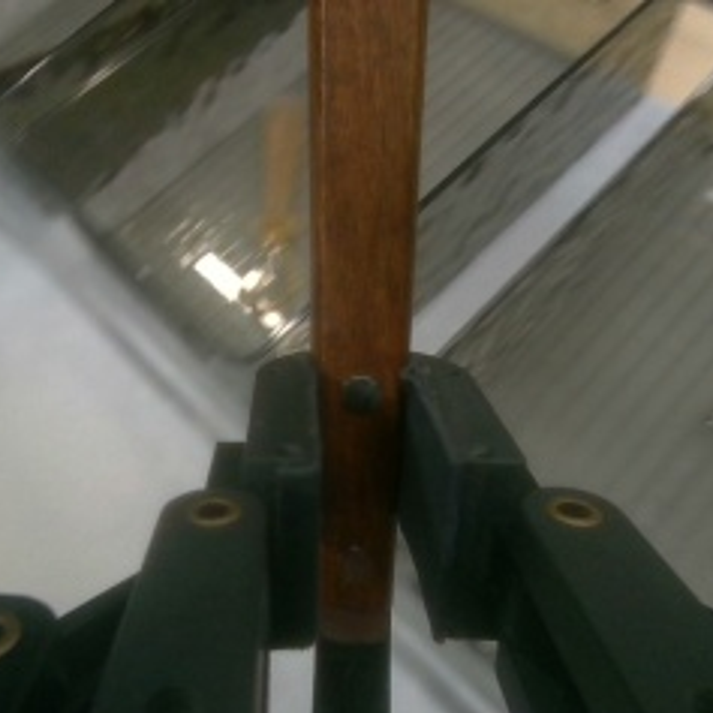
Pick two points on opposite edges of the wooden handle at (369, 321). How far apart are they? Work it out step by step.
True size: about 1.2 cm
Endpoints: (314, 321), (407, 321)
Size in the image = 407 - 314 = 93 px
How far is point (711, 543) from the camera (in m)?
0.237
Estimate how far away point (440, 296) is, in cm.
29.5
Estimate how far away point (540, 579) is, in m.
0.061
